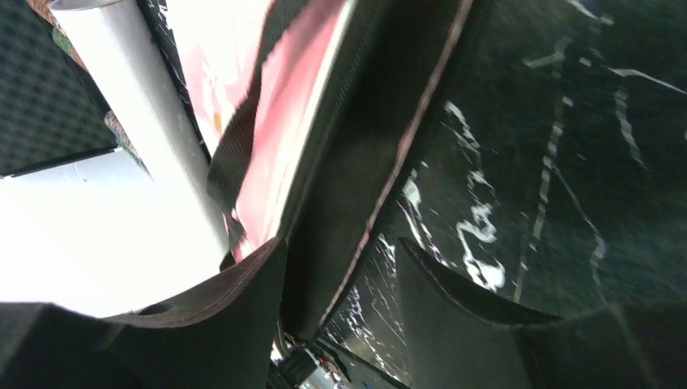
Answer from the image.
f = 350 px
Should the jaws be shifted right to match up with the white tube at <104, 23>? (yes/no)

No

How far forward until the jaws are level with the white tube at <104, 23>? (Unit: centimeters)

The forward distance from the fingertips along the tool axis to the white tube at <104, 23> is 21.1cm.

